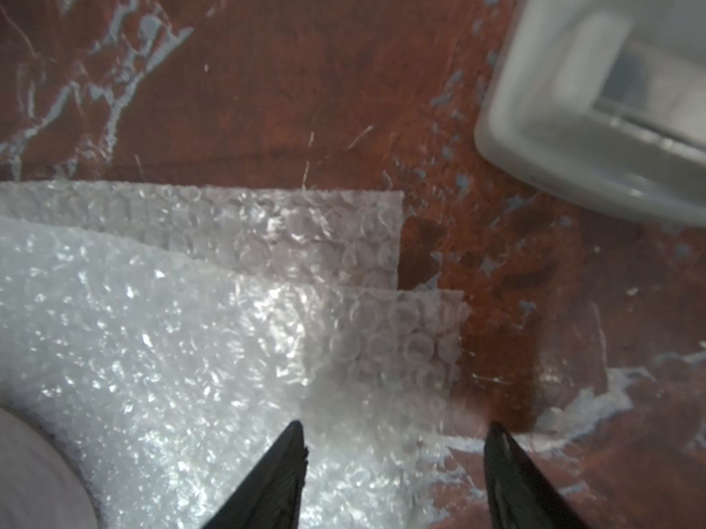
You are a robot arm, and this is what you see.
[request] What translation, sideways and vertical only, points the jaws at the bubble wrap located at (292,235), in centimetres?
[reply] Left by 3.3 cm, up by 5.1 cm
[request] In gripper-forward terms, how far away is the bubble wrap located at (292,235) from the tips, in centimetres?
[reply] 2.9 cm
